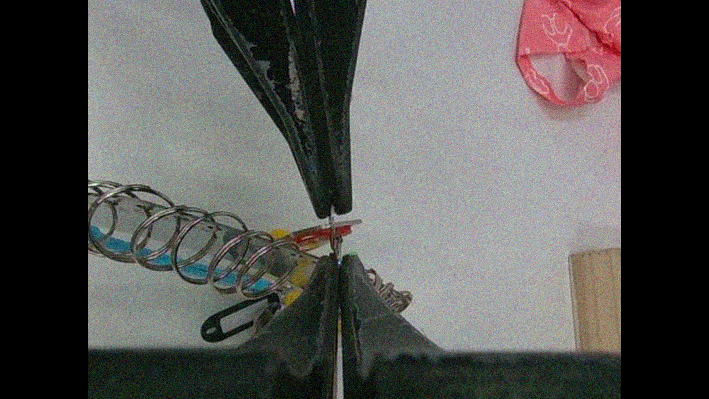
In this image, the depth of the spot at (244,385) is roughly 1.3 inches.
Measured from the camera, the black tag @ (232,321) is 10.7 inches away.
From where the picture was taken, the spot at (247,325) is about 10.7 inches away.
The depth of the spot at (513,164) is 17.0 inches.
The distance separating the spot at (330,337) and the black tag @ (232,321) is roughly 8.1 inches.
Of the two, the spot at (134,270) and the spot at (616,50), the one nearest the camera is the spot at (134,270).
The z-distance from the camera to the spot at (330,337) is 3.3 inches.
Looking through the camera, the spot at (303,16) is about 4.3 inches away.
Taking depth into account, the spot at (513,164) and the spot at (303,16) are 14.1 inches apart.
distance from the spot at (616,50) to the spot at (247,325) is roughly 19.6 inches
